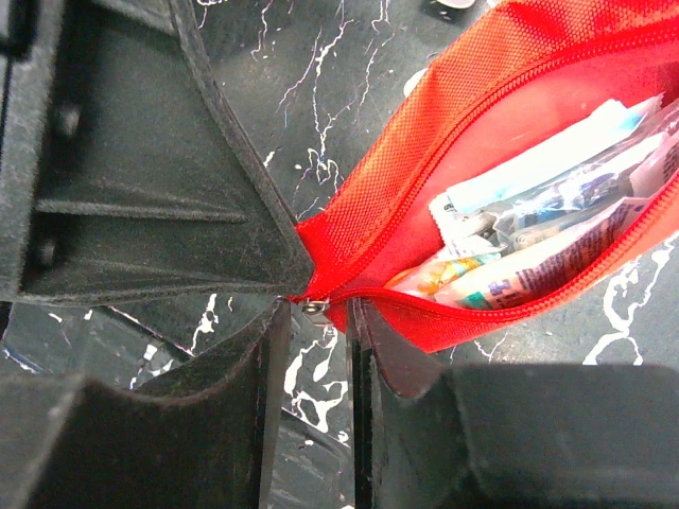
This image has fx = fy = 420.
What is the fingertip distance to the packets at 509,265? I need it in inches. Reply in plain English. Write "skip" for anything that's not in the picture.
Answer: The distance from the fingertips to the packets at 509,265 is 2.6 inches.
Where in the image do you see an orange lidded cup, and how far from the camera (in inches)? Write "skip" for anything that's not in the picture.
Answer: skip
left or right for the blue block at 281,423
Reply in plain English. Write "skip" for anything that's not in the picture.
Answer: skip
